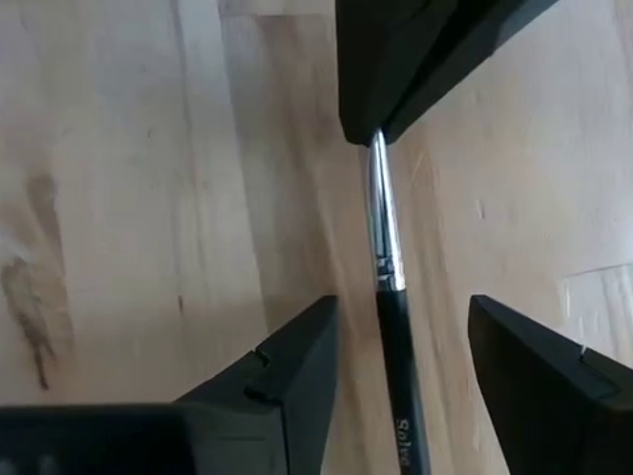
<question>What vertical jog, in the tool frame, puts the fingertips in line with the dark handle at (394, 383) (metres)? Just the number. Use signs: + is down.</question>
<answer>+0.016</answer>
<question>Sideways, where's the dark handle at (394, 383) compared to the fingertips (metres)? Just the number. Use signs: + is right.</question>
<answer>-0.004</answer>
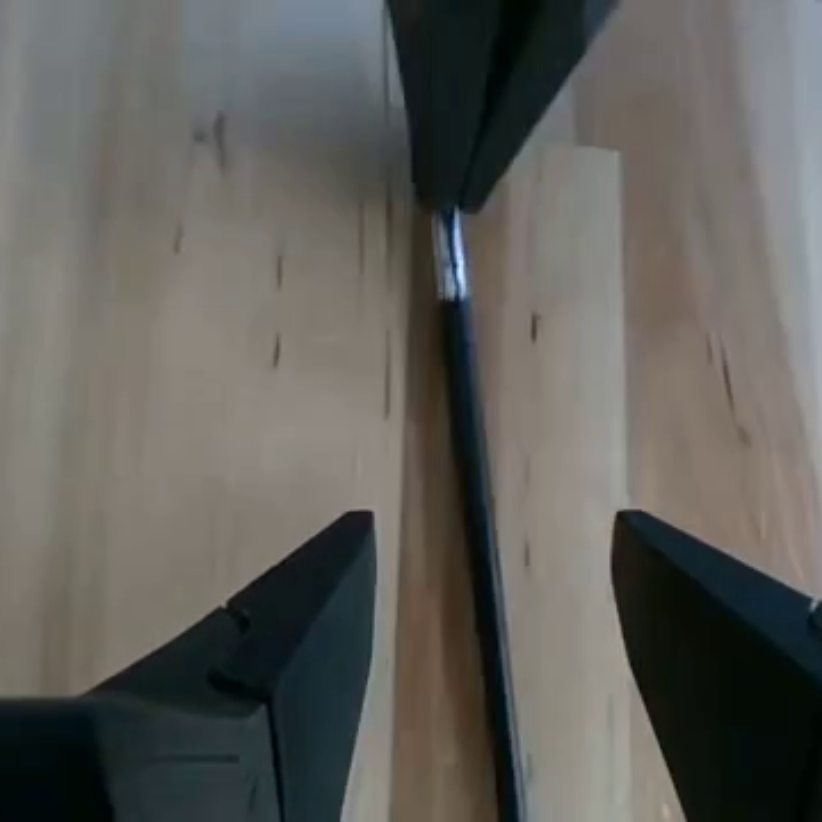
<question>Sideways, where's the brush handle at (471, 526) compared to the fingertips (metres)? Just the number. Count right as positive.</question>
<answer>-0.004</answer>
